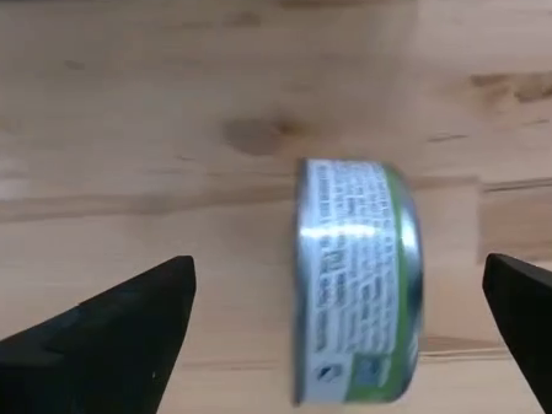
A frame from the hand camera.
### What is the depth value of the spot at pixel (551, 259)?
18.4 cm

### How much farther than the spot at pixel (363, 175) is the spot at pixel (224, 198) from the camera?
7.0 cm

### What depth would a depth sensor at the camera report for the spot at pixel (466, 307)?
19.2 cm

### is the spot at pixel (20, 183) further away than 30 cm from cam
No

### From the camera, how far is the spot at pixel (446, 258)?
18.9 cm

